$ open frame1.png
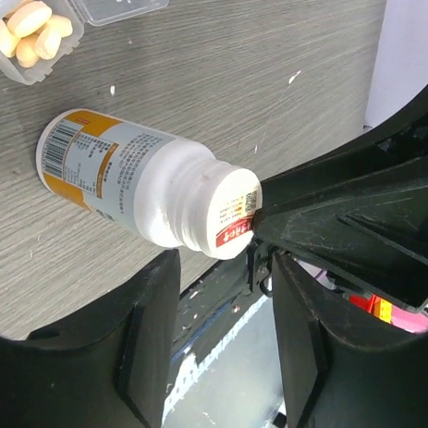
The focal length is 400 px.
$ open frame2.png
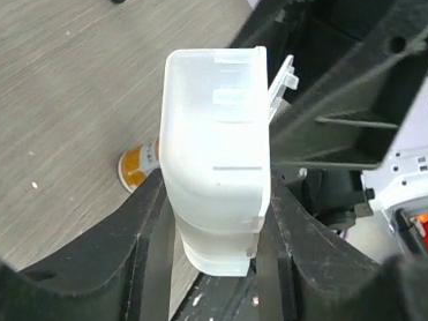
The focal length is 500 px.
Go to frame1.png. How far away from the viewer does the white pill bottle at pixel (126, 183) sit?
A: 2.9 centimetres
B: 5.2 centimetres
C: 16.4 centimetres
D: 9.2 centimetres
C
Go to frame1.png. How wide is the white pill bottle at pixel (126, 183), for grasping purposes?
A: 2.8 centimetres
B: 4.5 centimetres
B
